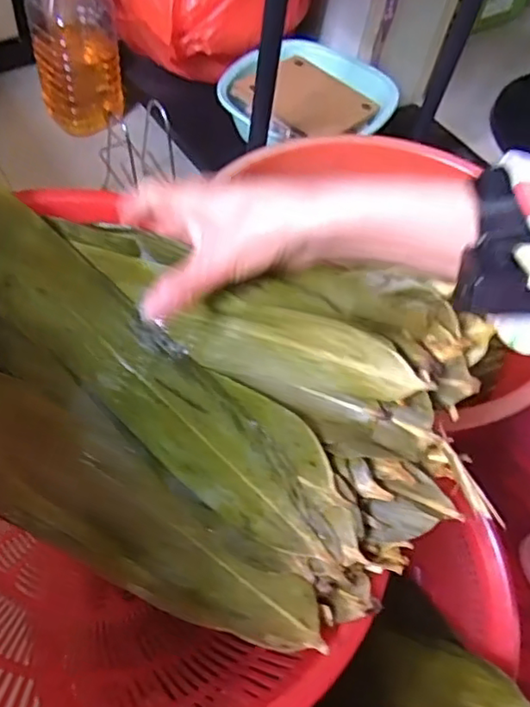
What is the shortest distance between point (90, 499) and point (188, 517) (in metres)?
0.09

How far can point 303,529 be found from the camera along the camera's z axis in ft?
1.12

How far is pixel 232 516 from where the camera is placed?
1.192ft

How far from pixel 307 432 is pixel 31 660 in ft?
0.76

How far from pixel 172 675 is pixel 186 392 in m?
0.19

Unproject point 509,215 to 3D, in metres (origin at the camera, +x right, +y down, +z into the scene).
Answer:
(0.121, -0.068, 0.322)

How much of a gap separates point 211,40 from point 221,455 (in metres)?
0.72

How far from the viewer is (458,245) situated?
337 millimetres

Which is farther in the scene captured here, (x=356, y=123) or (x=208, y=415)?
(x=356, y=123)

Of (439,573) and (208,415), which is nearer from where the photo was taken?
(208,415)

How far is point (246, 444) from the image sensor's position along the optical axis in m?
0.38

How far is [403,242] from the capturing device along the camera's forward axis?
0.35 m

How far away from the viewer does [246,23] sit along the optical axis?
2.910 ft

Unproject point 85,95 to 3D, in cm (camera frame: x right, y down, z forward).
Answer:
(-30.4, -43.2, 100.3)

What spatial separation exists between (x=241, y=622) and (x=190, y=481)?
0.10m

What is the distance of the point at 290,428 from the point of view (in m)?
0.37

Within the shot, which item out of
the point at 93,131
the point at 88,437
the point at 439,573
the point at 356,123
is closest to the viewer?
the point at 88,437

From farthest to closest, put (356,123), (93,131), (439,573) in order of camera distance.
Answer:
(93,131) → (356,123) → (439,573)

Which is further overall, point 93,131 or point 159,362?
point 93,131

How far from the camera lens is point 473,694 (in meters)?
0.41

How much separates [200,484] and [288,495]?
0.204 ft

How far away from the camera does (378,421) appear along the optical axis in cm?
37.9

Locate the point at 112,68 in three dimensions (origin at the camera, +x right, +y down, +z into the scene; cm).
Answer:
(-25.4, -46.7, 99.2)
